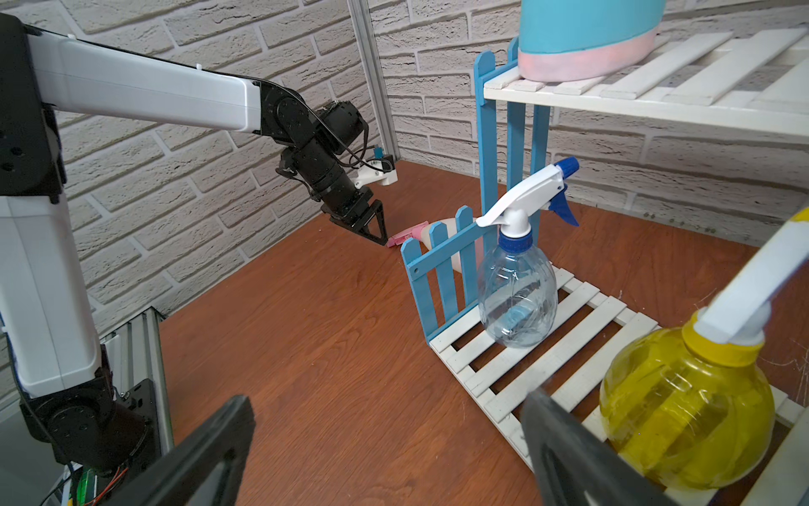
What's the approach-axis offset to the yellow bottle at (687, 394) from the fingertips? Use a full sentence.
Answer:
The approach depth from the fingertips to the yellow bottle at (687, 394) is about 6.9 cm.
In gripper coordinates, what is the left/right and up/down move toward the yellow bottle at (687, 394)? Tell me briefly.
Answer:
Move the gripper 19.9 cm right and 7.9 cm down.
